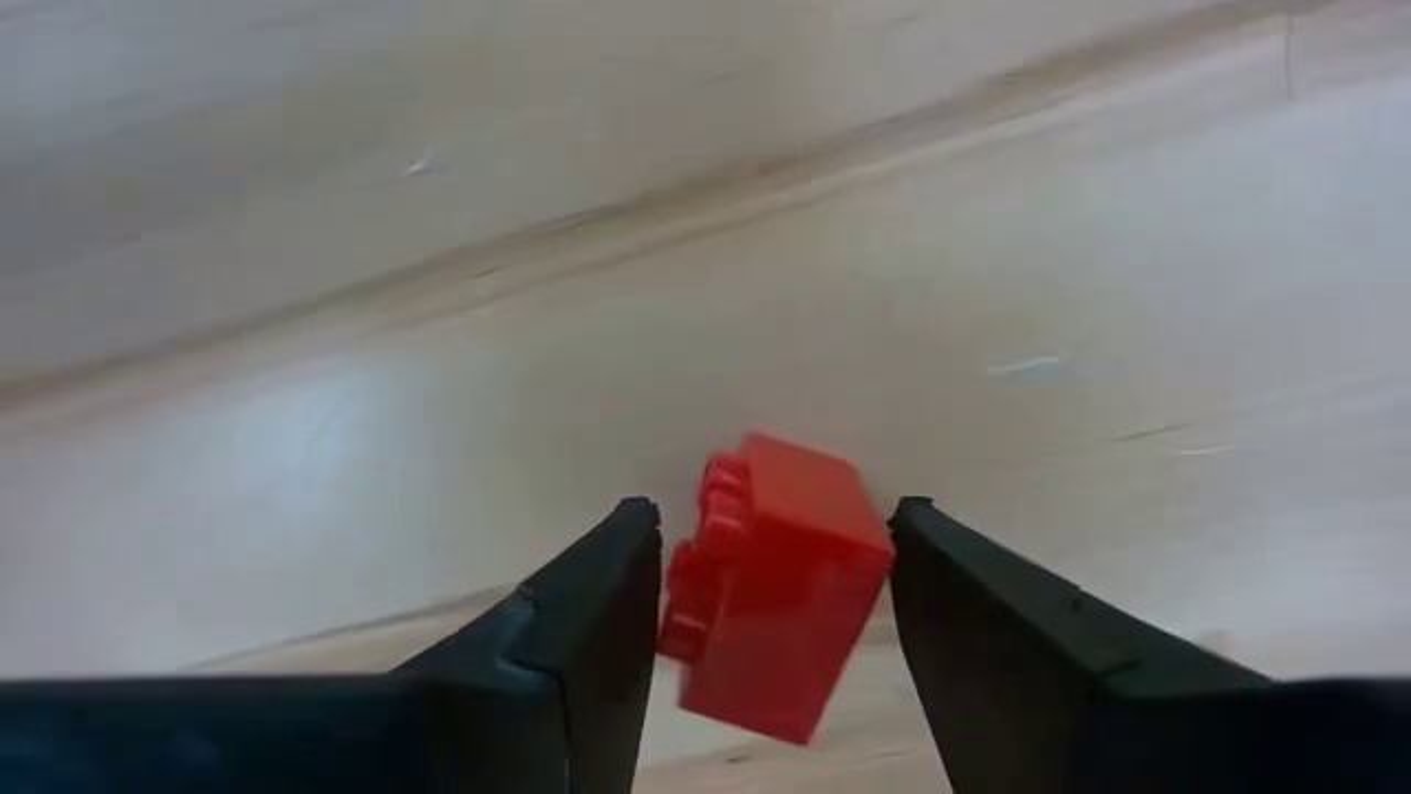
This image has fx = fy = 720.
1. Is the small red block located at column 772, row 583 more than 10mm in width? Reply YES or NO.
YES
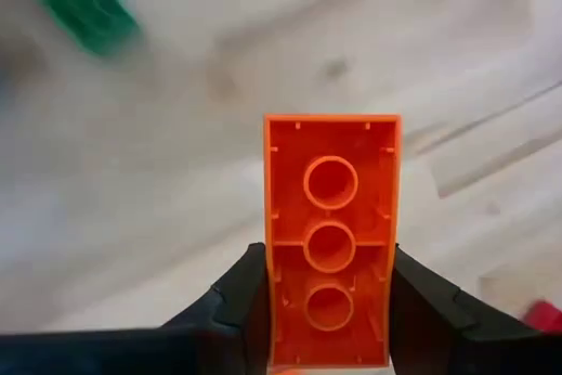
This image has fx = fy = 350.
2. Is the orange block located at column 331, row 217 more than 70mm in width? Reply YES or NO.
NO
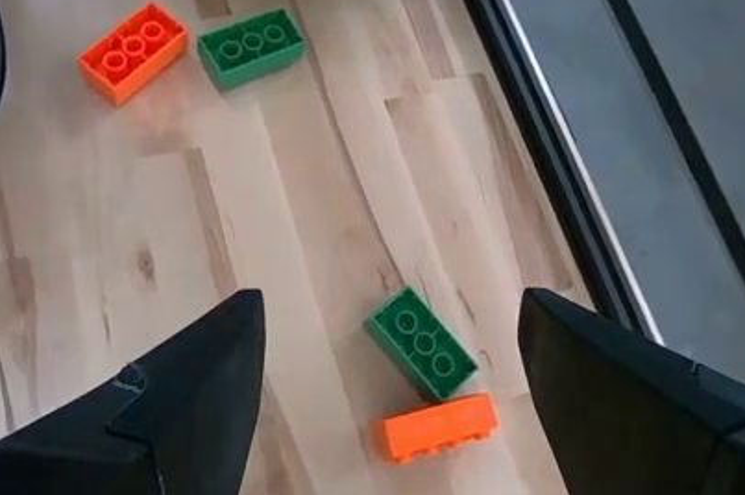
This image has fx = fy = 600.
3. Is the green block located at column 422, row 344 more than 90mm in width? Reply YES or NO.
NO
